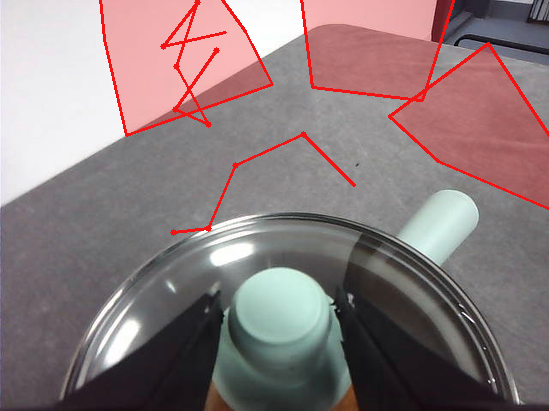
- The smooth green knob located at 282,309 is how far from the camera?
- around 115 millimeters
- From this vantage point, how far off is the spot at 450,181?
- around 428 millimeters
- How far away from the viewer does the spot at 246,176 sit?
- around 454 millimeters
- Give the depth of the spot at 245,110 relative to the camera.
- around 561 millimeters
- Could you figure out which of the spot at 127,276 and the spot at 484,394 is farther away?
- the spot at 127,276
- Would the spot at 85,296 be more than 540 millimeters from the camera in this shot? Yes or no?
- no
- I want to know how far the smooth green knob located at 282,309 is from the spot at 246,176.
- around 348 millimeters
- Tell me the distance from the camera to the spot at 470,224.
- around 232 millimeters
